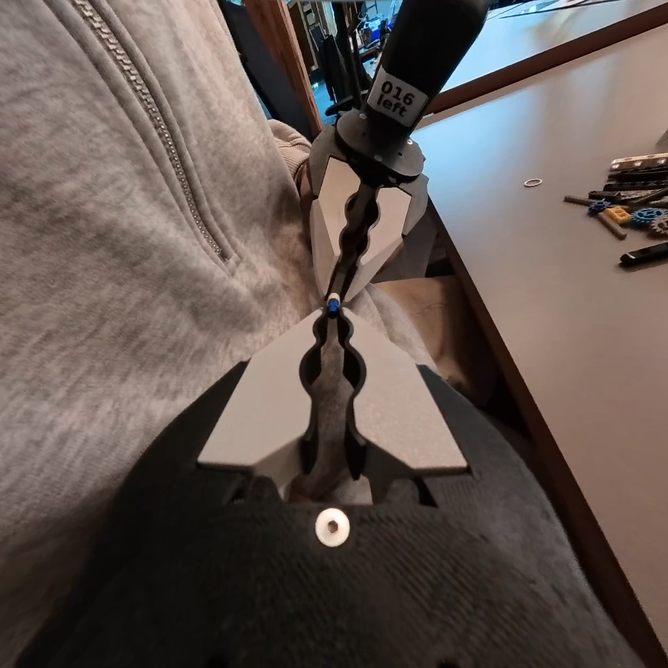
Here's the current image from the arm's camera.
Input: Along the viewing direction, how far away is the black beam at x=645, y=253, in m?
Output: 0.203 m
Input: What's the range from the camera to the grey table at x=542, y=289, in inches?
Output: 8.7 in
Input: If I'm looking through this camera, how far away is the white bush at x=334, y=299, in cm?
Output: 15.8 cm
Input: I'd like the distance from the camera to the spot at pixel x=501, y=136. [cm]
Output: 44.4 cm
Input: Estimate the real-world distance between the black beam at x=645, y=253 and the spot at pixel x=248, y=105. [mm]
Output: 283 mm
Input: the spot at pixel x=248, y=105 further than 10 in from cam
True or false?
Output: false
